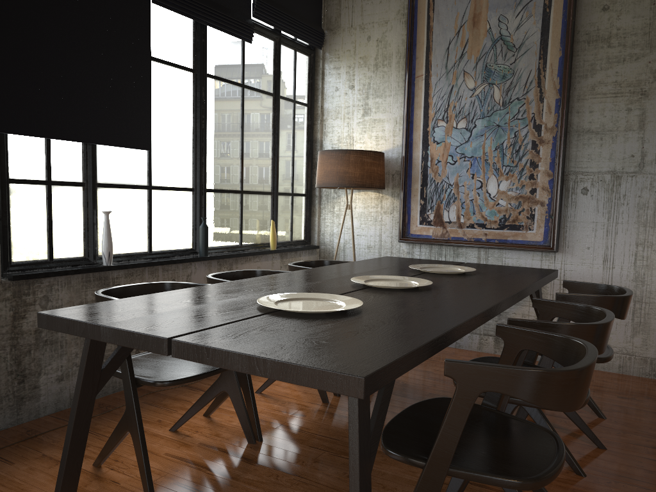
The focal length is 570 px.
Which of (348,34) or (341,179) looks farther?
(348,34)

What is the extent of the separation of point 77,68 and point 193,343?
9.19 ft

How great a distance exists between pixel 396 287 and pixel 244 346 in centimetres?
166

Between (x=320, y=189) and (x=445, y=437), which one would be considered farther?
(x=320, y=189)

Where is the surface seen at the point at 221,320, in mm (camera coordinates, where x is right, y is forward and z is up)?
(-456, 2428, -241)

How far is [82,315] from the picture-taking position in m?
2.45

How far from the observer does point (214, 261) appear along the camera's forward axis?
5287 millimetres

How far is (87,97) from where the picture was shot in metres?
4.02

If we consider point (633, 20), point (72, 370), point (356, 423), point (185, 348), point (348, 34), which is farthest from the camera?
point (348, 34)

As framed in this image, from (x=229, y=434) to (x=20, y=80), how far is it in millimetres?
2621

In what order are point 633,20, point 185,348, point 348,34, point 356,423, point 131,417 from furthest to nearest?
point 348,34 → point 633,20 → point 131,417 → point 185,348 → point 356,423

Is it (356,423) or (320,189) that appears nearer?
(356,423)

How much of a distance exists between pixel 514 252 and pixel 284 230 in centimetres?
248

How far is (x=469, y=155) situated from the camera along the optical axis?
19.1 feet

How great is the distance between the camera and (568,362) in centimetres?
235

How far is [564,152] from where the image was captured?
5.32 m

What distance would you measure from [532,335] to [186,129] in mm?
3608

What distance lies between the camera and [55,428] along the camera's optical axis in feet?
12.2

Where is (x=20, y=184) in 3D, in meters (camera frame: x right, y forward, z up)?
(-2.02, 3.73, 0.53)

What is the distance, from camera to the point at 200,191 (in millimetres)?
5144

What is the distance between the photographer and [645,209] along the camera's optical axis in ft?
16.8

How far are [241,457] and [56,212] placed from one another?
214 cm

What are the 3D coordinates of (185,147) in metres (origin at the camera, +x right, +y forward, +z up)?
(-1.25, 4.99, 1.03)
